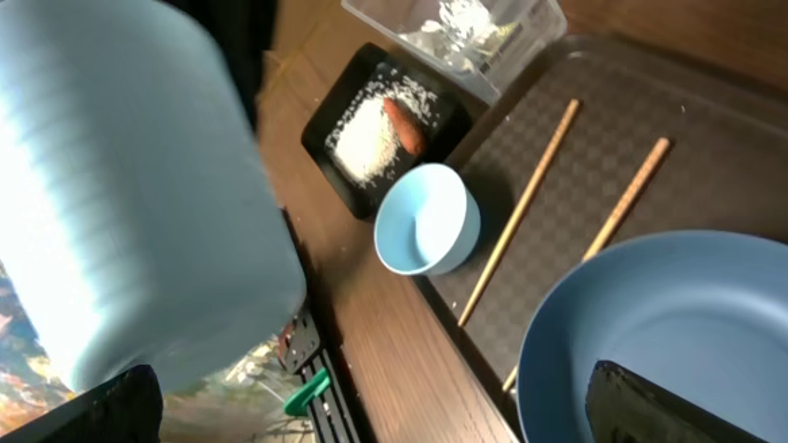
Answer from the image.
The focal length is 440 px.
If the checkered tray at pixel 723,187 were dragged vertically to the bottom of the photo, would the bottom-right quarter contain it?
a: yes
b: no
a
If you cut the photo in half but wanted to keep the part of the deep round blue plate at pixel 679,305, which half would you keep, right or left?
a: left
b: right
b
